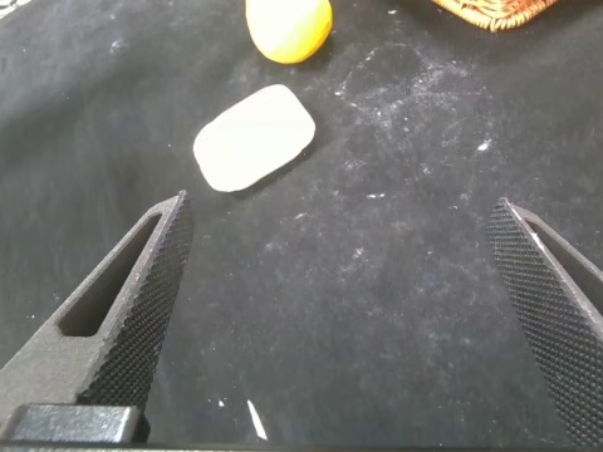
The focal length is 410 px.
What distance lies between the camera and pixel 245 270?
0.266 m

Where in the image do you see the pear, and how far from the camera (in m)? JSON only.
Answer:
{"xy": [289, 25], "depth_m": 0.315}

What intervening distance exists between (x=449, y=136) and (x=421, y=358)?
5.64 inches

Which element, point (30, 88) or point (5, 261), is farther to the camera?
point (30, 88)

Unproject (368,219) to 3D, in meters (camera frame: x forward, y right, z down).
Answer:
(0.254, 0.042, -0.004)

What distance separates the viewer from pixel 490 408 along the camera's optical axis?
186 mm

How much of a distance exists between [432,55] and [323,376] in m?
0.239

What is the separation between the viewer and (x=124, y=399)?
8.5cm

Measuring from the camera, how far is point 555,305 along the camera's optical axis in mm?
81

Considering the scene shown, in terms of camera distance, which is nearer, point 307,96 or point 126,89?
point 307,96

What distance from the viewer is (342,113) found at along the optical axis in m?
0.303

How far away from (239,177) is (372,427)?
181mm

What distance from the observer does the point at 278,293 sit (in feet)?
0.821

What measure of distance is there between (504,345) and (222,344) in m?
0.155

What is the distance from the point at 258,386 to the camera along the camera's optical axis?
0.745 ft

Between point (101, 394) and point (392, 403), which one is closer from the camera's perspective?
point (101, 394)

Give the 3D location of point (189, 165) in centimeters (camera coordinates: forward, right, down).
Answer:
(33.2, -9.1, -4.9)

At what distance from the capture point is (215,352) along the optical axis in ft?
0.806
